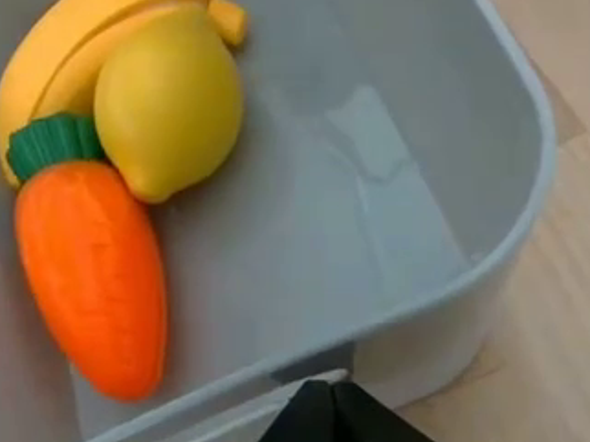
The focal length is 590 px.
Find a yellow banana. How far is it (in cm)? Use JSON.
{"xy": [92, 37], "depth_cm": 17.6}
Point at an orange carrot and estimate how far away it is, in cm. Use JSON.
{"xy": [99, 287], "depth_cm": 15.0}
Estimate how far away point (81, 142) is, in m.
0.172
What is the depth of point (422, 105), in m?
0.159
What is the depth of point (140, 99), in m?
0.158
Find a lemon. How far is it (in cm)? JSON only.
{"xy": [167, 98], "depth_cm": 15.8}
